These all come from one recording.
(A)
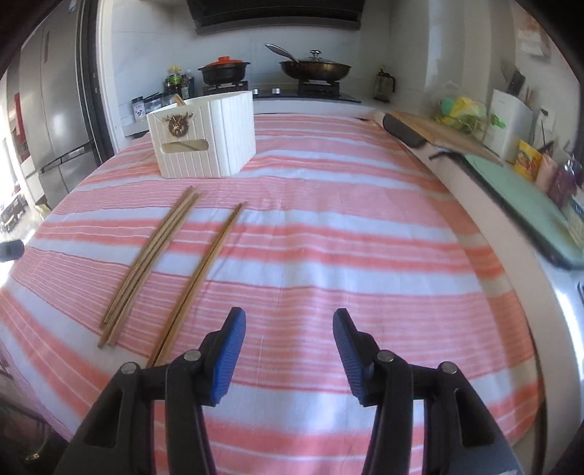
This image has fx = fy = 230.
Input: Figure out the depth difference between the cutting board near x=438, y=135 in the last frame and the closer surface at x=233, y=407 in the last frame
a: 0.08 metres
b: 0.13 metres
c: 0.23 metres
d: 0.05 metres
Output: c: 0.23 metres
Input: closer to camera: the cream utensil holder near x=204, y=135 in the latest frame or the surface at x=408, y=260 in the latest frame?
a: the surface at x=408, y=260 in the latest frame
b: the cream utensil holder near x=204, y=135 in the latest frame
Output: a: the surface at x=408, y=260 in the latest frame
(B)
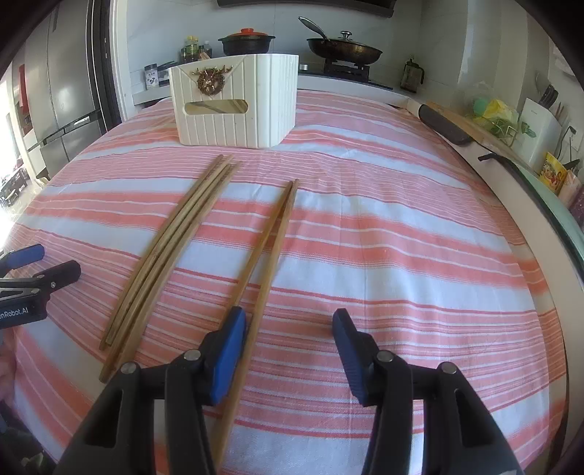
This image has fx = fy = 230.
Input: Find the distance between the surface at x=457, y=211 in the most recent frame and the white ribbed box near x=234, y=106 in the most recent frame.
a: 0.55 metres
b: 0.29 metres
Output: b: 0.29 metres
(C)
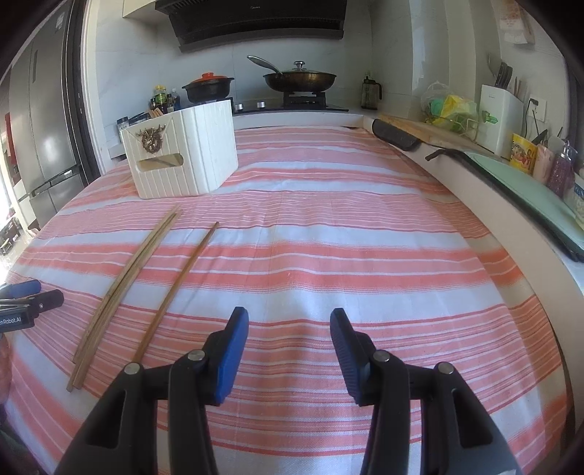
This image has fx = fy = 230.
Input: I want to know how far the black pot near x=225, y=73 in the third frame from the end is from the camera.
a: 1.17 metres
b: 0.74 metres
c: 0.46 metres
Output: b: 0.74 metres
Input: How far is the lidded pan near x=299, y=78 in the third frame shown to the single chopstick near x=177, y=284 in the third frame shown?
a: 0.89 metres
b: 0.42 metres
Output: a: 0.89 metres
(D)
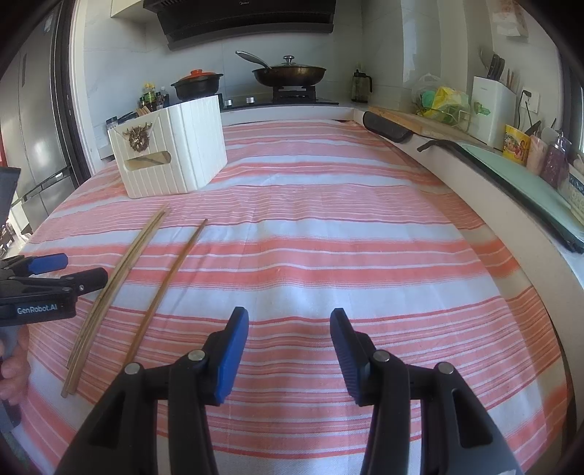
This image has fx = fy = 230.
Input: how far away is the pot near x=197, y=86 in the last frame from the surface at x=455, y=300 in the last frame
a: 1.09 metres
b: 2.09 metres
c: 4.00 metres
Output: a: 1.09 metres
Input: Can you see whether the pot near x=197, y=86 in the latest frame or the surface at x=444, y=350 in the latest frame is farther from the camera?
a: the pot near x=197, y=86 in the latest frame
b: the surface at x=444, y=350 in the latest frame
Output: a: the pot near x=197, y=86 in the latest frame
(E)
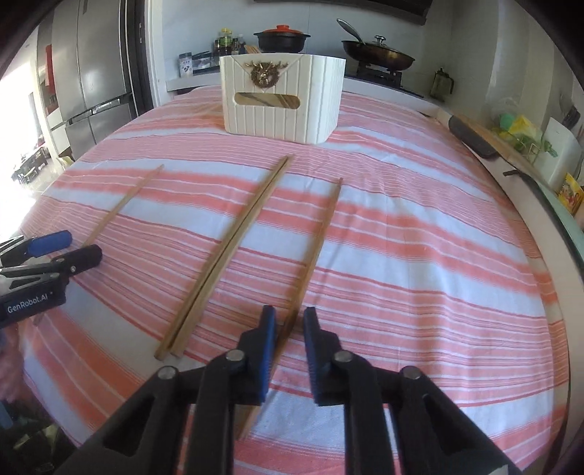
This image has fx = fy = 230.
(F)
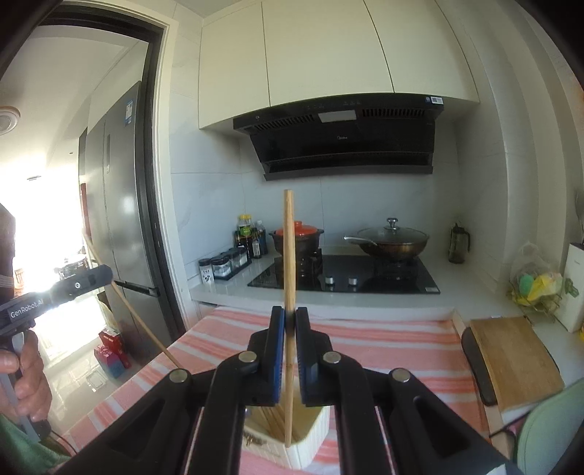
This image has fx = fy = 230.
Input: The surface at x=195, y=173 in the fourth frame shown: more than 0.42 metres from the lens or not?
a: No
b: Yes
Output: a: No
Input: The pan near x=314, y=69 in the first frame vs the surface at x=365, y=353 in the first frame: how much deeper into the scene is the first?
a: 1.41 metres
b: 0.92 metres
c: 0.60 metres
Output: c: 0.60 metres
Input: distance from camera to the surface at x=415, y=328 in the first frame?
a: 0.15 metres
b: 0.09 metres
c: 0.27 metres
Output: a: 0.15 metres
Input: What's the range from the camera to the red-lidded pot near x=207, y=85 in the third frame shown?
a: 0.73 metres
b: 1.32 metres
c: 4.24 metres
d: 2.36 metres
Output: a: 0.73 metres
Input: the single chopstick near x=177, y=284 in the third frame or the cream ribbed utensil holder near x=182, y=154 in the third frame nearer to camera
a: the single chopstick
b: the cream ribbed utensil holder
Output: a: the single chopstick
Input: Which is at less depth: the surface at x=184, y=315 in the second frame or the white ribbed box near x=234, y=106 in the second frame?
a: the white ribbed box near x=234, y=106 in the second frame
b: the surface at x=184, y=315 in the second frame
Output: b: the surface at x=184, y=315 in the second frame
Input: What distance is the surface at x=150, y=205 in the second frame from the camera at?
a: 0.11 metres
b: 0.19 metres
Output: b: 0.19 metres
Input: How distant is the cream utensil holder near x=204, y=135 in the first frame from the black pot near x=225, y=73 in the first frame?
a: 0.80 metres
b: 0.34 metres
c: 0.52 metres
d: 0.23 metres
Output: a: 0.80 metres
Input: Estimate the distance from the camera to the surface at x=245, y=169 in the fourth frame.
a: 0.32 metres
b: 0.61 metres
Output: a: 0.32 metres
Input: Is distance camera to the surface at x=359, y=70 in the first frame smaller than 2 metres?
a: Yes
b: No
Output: a: Yes
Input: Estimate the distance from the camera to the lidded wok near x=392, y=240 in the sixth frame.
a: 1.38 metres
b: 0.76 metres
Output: b: 0.76 metres
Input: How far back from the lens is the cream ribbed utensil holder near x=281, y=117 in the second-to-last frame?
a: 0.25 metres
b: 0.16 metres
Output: a: 0.25 metres
